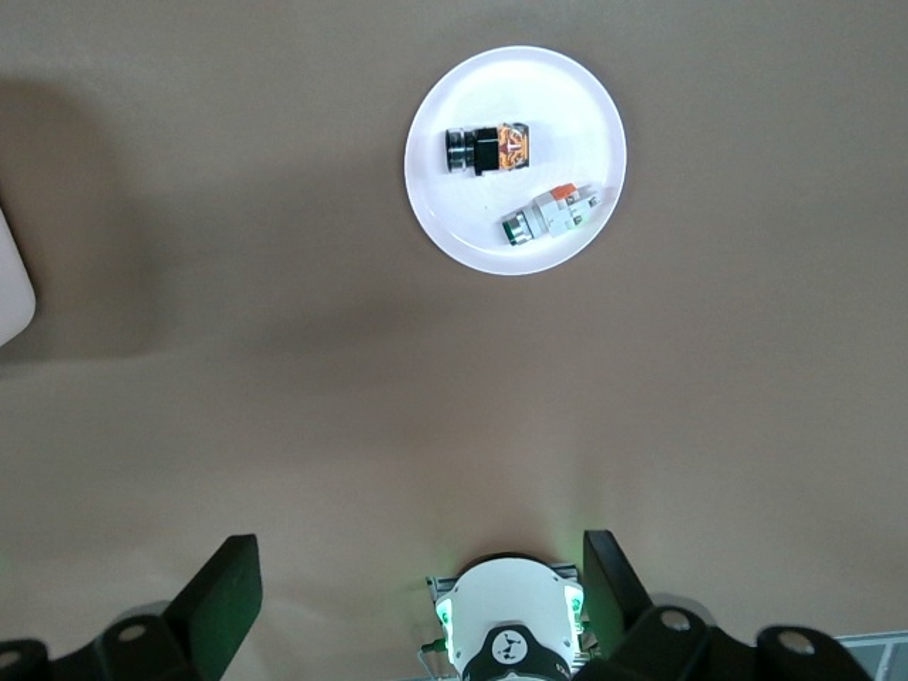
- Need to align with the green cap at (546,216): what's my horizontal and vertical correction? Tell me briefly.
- Approximately 88 mm right and 130 mm up.
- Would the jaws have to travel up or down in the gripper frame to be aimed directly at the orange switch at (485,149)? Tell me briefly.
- It's up.
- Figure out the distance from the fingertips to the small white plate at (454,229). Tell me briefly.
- My estimate: 365 mm.
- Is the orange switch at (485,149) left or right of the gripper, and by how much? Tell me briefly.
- 36 mm right, more or less.
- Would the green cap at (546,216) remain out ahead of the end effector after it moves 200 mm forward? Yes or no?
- Yes.
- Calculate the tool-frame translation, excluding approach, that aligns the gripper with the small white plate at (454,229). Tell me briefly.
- You'd move 12 mm right and 122 mm up.
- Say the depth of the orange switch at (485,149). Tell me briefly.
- The depth is 438 mm.
